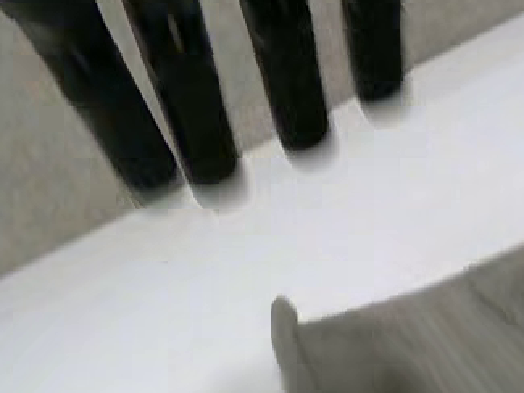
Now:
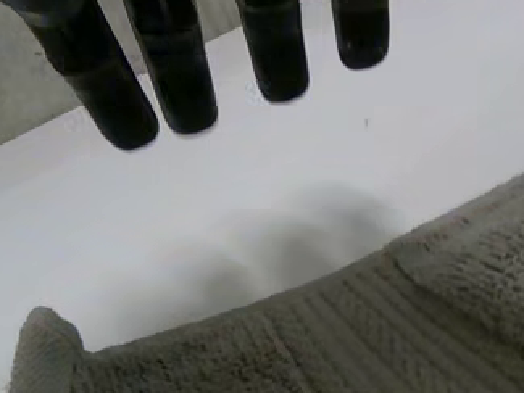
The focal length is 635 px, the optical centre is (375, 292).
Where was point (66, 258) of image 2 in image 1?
[258, 266]
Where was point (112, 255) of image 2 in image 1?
[289, 265]
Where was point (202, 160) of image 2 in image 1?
[349, 200]
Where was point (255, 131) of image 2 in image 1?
[388, 180]
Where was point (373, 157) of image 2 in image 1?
[470, 207]
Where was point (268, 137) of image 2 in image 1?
[397, 186]
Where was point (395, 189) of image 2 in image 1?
[482, 231]
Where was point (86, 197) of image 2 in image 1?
[267, 223]
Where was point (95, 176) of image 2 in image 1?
[273, 207]
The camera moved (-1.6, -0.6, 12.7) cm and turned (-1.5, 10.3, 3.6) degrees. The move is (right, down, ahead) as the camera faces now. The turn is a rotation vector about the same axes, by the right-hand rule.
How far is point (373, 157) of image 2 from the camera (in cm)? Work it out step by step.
Same point in image 1: (470, 207)
Lens distortion: small
With the camera's turn undone = (470, 207) rotated by (1.5, -10.3, -3.6) degrees = (349, 189)
Disparity in y = 189 - 157 = 32 px
Pixels from centre = 189 - 292 = -103 px
Depth = (focal length * move down - pixels from centre * move ahead) / disparity = (635 * (-0.6) - (-103) * 12.7) / 32 = (-381 - (-1308.1)) / 32 = 927.1 / 32 = 29.0 cm
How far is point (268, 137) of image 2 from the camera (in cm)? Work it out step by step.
Same point in image 1: (397, 186)
Lens distortion: small
With the camera's turn undone = (397, 186) rotated by (1.5, -10.3, -3.6) degrees = (275, 170)
Disparity in y = 170 - 137 = 33 px
Pixels from centre = 170 - 292 = -122 px
Depth = (focal length * move down - pixels from centre * move ahead) / disparity = (635 * (-0.6) - (-122) * 12.7) / 33 = (-381 - (-1549.4)) / 33 = 1168.4 / 33 = 35.4 cm
